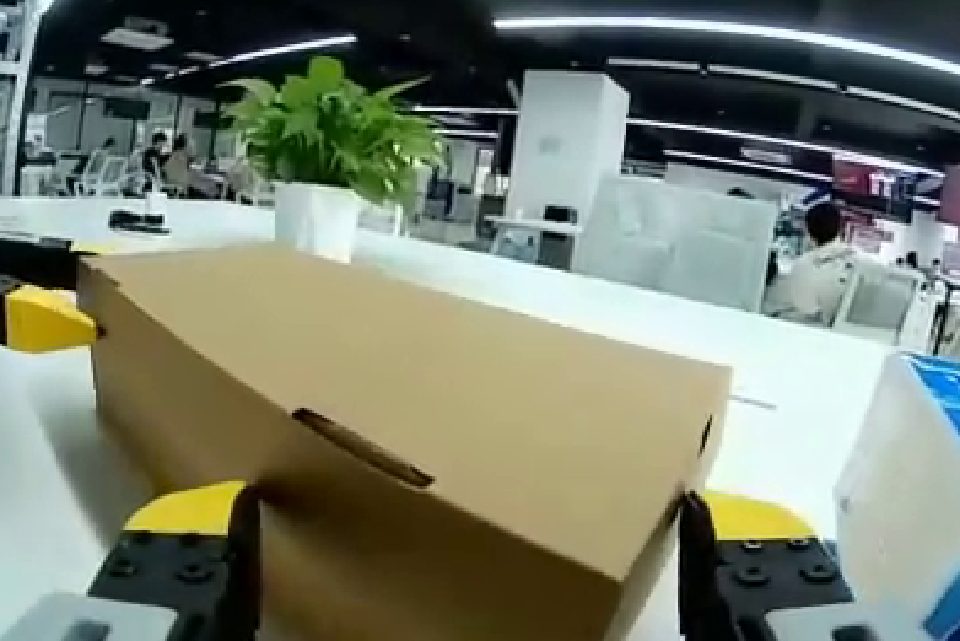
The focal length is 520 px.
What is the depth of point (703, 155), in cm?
518.9
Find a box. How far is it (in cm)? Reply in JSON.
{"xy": [472, 472], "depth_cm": 9.7}
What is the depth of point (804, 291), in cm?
215.2
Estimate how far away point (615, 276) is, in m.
1.16
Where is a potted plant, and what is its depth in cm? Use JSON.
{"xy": [337, 143], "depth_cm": 76.8}
